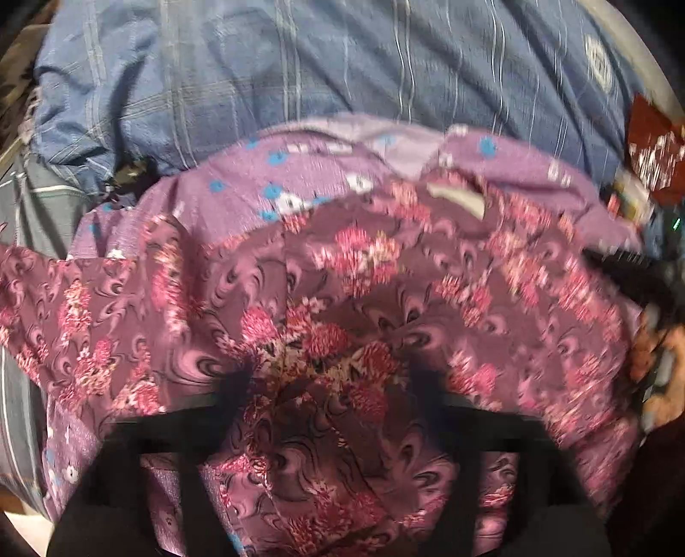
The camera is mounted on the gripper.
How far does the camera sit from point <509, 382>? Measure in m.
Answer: 0.153 m.
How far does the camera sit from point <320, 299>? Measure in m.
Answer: 0.180 m.
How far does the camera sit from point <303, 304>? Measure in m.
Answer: 0.177 m.
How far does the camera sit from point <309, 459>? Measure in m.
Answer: 0.124 m.
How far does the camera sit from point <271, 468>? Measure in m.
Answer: 0.121 m.
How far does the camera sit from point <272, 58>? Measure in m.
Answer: 0.211 m.
